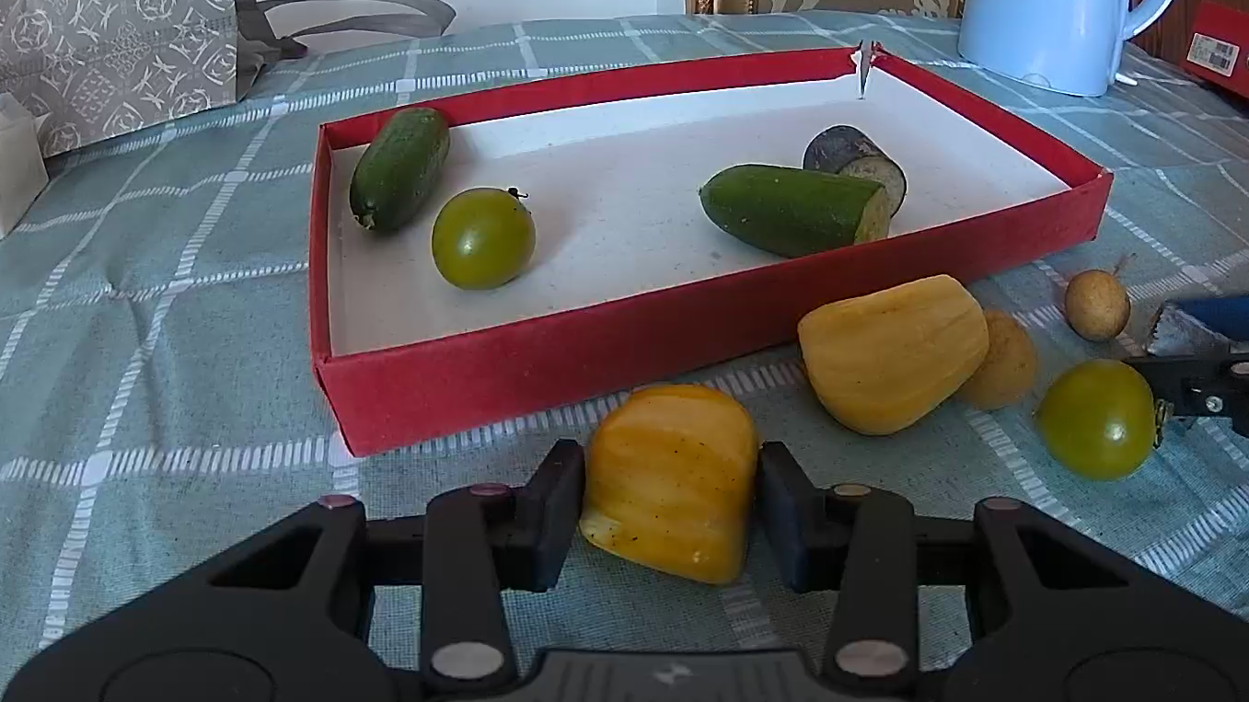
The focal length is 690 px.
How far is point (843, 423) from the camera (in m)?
0.181
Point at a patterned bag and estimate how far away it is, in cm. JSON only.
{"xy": [108, 51], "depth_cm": 34.1}
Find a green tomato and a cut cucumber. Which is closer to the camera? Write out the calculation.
Green tomato: at (481, 231), depth ≈ 21.6 cm
Cut cucumber: at (782, 210), depth ≈ 23.8 cm
Comparison: 21.6 < 23.8
Answer: green tomato
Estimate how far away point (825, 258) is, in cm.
19.6
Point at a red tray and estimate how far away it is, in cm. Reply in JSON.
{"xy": [410, 393], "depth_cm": 16.3}
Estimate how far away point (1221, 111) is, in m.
0.546
